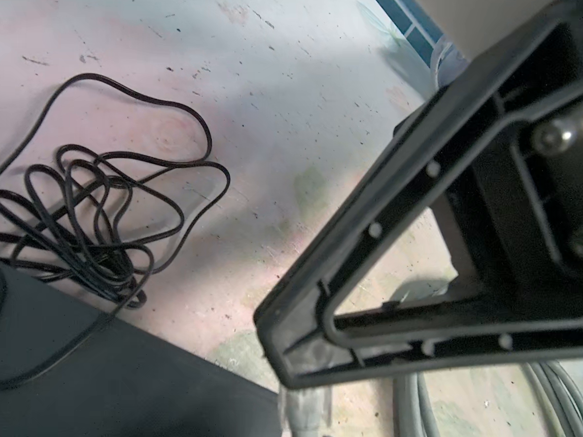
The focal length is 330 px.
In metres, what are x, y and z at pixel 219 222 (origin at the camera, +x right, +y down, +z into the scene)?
(-0.038, 0.003, 0.177)

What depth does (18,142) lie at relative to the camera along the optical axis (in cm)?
14.8

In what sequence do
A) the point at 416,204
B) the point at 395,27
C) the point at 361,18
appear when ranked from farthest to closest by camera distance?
the point at 395,27 → the point at 361,18 → the point at 416,204

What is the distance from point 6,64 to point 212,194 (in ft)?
0.343

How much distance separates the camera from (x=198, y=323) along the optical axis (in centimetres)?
14.4

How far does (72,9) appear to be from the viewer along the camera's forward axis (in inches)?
7.94

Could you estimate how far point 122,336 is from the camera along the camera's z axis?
10.5 centimetres

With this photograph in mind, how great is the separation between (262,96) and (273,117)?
1.8cm

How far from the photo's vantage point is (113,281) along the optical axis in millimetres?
124

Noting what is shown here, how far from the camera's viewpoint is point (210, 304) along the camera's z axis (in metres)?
0.152

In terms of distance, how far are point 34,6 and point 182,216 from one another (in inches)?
5.23

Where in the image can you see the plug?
(306, 399)

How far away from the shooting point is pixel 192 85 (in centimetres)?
22.0

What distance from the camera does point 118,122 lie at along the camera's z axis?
0.178m

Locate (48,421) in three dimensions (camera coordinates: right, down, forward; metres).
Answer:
(-0.066, 0.052, 0.086)

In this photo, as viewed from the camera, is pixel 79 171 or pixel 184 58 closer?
pixel 79 171

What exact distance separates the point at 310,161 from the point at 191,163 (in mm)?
90

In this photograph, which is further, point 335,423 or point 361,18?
point 361,18
